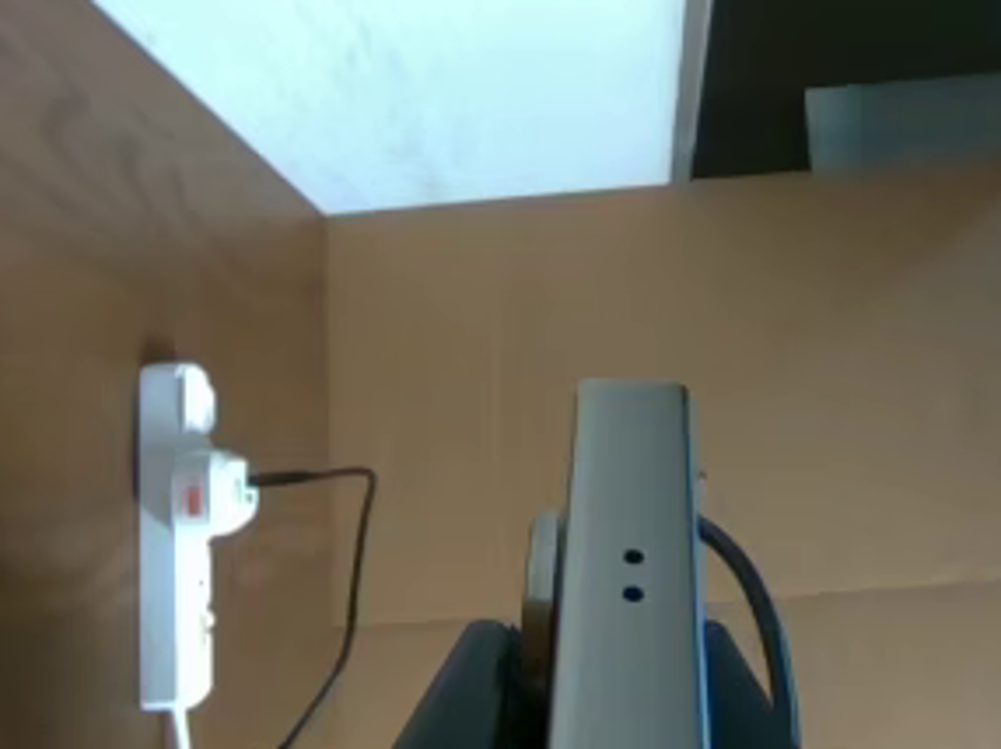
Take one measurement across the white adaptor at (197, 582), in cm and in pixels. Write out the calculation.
Actual size: about 20.3 cm
Opposite edges: (197, 369), (197, 701)
Size in the image = 701 - 369 = 332 px
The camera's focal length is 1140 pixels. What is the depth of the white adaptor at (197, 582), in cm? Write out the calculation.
Distance = focal length * actual size / size in the image = 1140 * 20.3 / 332 = 69.7 cm
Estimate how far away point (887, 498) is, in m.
1.060
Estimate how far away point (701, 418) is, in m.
1.093
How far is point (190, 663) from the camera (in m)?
0.684
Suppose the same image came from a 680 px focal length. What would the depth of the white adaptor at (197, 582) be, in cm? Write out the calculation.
Distance = focal length * actual size / size in the image = 680 * 20.3 / 332 = 41.6 cm
